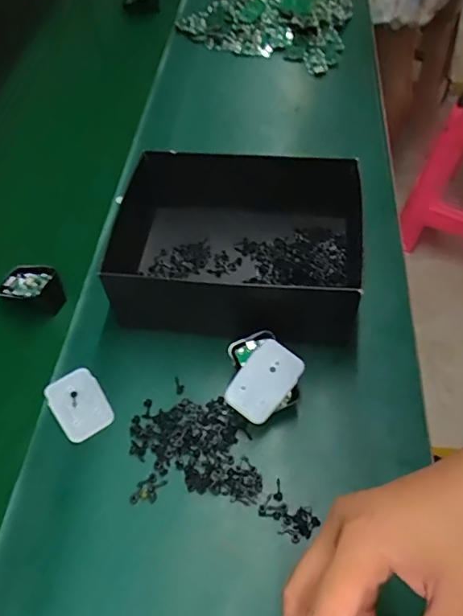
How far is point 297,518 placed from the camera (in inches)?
15.61

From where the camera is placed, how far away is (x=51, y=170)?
62.1cm

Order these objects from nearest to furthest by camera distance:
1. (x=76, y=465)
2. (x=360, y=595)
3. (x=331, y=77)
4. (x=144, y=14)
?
(x=360, y=595) → (x=76, y=465) → (x=331, y=77) → (x=144, y=14)

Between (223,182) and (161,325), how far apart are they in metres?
0.185

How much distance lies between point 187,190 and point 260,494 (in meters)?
0.344

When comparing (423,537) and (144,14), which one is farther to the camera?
(144,14)

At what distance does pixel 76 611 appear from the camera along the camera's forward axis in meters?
0.366

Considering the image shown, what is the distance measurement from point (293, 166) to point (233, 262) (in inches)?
4.73

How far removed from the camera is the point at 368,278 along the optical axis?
1.649 ft

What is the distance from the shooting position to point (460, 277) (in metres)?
1.574

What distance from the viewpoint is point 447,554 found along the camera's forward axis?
0.754ft

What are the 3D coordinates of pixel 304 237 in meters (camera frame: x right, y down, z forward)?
(0.082, -0.079, 0.574)

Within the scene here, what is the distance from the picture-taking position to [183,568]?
1.276 ft

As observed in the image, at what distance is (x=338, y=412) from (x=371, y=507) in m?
0.207

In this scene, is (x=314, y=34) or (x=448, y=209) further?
(x=448, y=209)

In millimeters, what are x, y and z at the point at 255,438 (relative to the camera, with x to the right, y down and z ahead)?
(21, 113, 441)

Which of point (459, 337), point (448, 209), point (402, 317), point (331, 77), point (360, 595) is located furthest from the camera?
point (459, 337)

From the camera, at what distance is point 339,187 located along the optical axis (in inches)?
21.29

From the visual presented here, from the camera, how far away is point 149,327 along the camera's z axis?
1.662ft

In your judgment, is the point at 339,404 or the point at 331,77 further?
the point at 331,77

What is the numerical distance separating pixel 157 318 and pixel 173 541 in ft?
0.657

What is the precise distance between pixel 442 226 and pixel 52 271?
1.231 meters

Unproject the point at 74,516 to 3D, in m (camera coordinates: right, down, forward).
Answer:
(-0.124, 0.166, 0.404)
